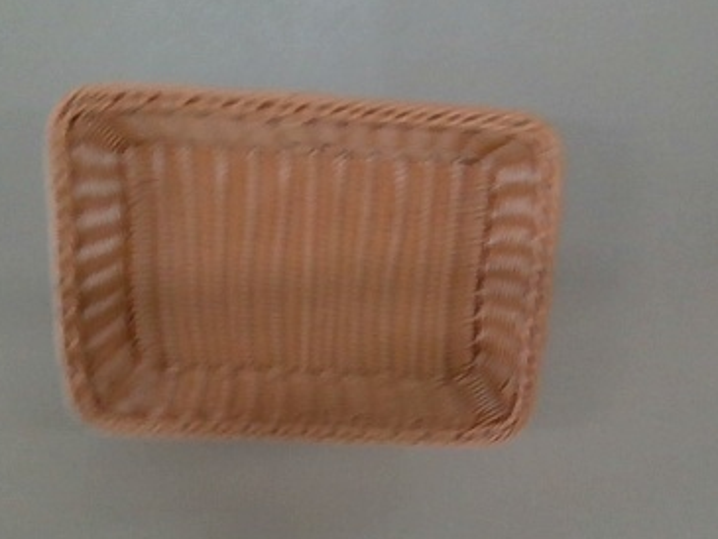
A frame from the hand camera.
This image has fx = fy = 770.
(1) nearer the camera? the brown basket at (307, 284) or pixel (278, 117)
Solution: Looks like pixel (278, 117).
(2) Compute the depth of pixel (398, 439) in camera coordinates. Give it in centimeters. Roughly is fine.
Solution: Estimated at 56 centimeters.
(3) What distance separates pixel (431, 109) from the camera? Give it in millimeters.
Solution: Estimated at 514 millimeters.
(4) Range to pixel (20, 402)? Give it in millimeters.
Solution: Its depth is about 601 millimeters.
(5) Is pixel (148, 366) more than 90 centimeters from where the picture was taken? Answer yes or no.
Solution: no
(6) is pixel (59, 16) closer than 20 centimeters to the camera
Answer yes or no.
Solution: no
